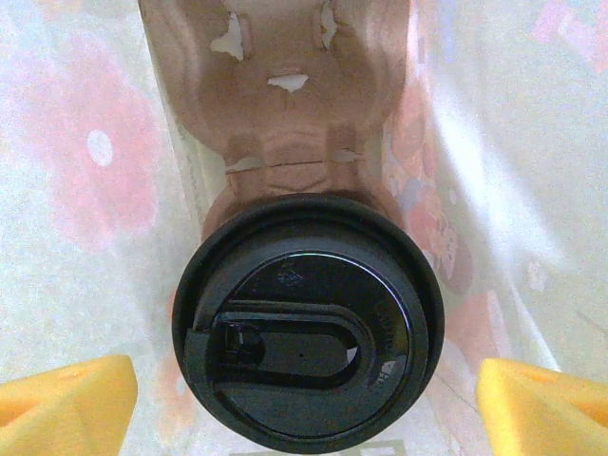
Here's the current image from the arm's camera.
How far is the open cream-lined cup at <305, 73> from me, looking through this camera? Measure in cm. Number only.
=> No open cream-lined cup in this image.
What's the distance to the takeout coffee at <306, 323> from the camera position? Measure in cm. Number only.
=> 11.2
